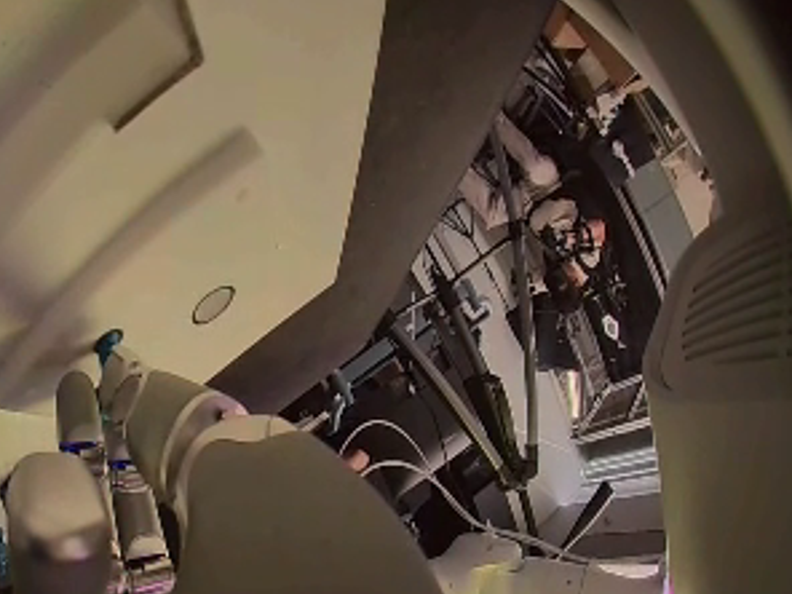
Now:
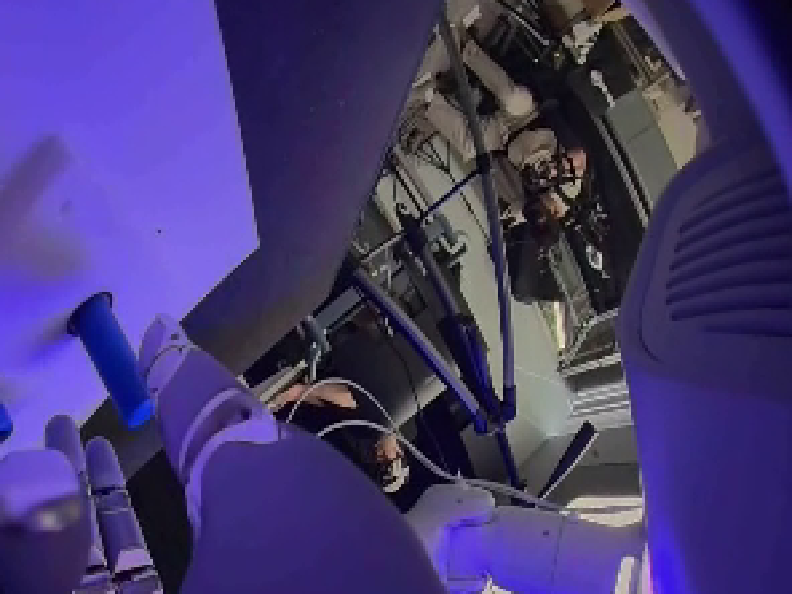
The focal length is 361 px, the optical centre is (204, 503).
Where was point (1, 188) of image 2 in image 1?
[200, 157]
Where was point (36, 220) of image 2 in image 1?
[212, 198]
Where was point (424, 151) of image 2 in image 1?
[449, 217]
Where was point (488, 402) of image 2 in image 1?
[511, 460]
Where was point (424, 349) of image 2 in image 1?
[452, 403]
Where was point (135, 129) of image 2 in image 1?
[295, 149]
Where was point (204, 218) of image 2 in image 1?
[308, 244]
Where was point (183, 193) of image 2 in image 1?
[303, 217]
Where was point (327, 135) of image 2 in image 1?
[407, 190]
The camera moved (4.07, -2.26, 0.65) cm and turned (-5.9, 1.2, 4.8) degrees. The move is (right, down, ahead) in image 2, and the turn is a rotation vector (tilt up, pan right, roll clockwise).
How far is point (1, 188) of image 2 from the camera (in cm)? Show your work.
Same point in image 1: (200, 157)
Lens distortion: too large to triangulate
Estimated depth: about 6.8 cm
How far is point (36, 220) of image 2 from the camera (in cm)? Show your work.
Same point in image 1: (212, 198)
Lens distortion: too large to triangulate
Estimated depth: about 8.3 cm
